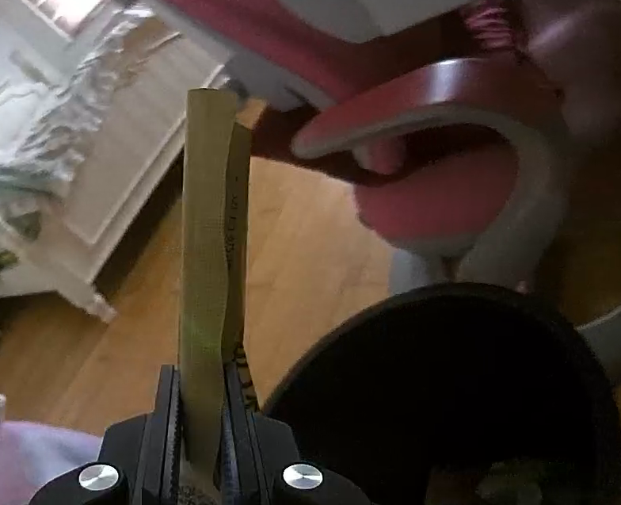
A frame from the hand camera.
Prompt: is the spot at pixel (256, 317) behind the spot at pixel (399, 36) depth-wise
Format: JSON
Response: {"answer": true}

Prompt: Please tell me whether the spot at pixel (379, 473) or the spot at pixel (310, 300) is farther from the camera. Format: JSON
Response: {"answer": "spot at pixel (310, 300)"}

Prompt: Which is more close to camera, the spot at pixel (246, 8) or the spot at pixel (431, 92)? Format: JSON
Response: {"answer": "spot at pixel (431, 92)"}

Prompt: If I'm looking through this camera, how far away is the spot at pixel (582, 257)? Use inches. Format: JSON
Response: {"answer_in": 30.2}

